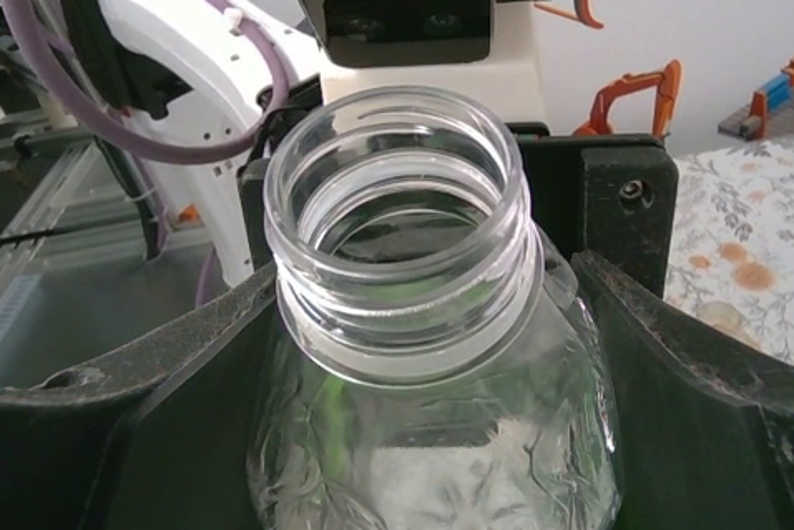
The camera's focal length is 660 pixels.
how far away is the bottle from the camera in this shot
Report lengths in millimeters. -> 101 millimeters.
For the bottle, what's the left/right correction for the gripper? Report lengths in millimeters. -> Left: 1 millimeter.
